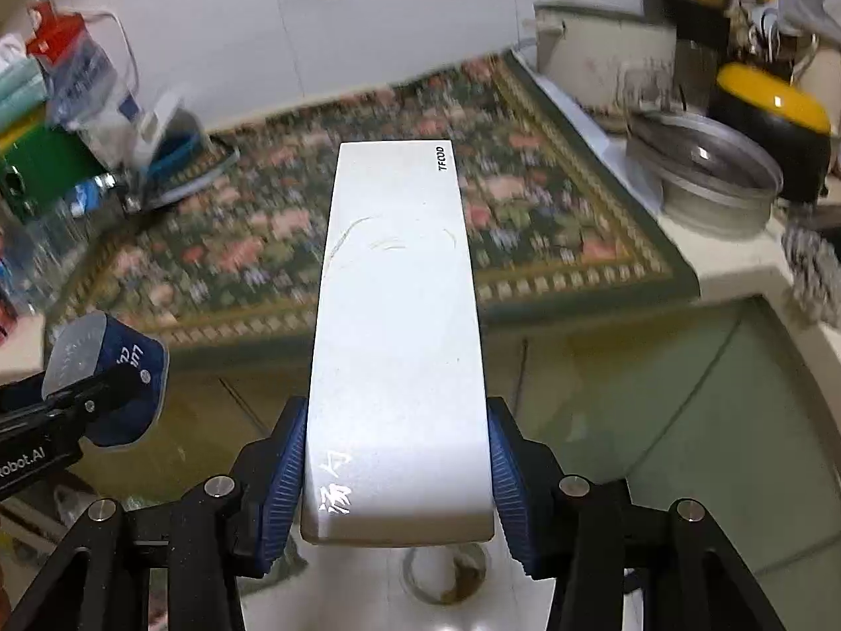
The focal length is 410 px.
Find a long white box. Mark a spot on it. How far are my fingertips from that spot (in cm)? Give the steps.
Where the fingertips would meet: at (396, 419), depth ≈ 12.9 cm
Long white box: at (396, 326), depth ≈ 12.6 cm
Forward = object depth - fingertip depth = 12.6 - 12.9 = -0.3 cm
Right of the fingertips ≈ 0.0 cm
Down from the fingertips ≈ -3.1 cm
Straight-line distance = √(forward² + right² + down²) = √((-0.3)² + 0.0² + (-3.1)²) = 3.1 cm
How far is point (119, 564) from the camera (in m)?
0.051
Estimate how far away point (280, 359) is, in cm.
34.8
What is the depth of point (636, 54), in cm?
40.6
